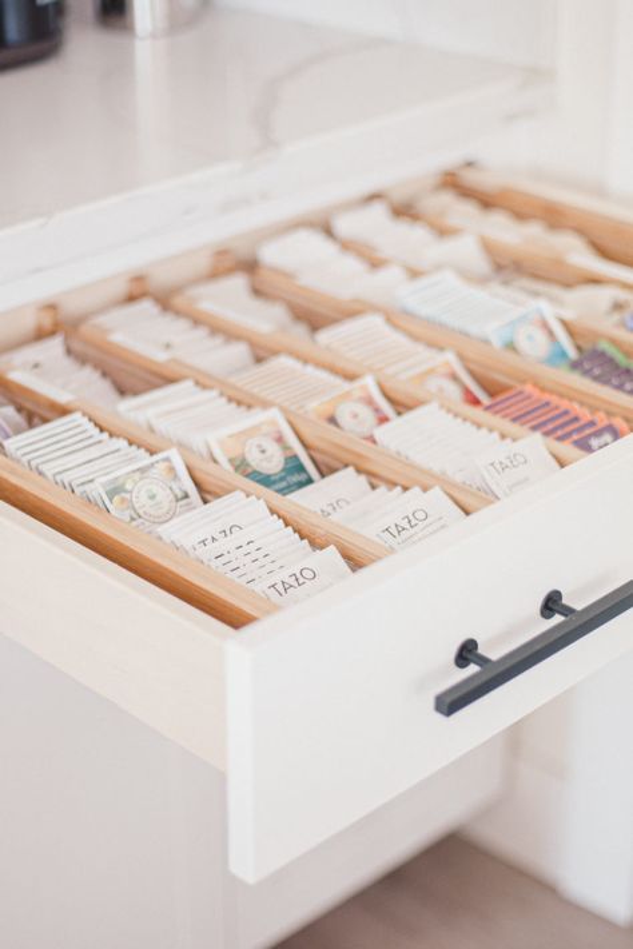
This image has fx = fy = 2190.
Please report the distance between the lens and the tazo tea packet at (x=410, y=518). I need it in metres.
1.32
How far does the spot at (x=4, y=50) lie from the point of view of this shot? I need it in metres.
1.71
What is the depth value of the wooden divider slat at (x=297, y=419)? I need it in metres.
1.43
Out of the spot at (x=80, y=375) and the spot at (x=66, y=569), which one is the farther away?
spot at (x=80, y=375)
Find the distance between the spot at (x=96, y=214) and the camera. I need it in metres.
1.44
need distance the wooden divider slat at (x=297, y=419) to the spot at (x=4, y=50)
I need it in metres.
0.47
